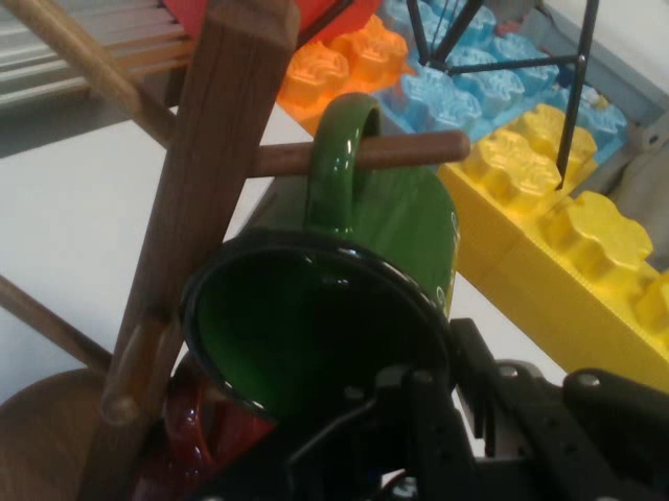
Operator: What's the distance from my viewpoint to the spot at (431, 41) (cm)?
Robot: 103.5 centimetres
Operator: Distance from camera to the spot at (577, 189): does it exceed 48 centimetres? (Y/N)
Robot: Y
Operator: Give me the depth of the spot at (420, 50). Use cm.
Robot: 97.4 centimetres
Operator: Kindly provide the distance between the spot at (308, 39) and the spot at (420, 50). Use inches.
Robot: 9.6 inches
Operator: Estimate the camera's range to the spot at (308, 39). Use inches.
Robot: 31.5 inches
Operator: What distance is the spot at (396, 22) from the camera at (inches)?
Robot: 40.6 inches
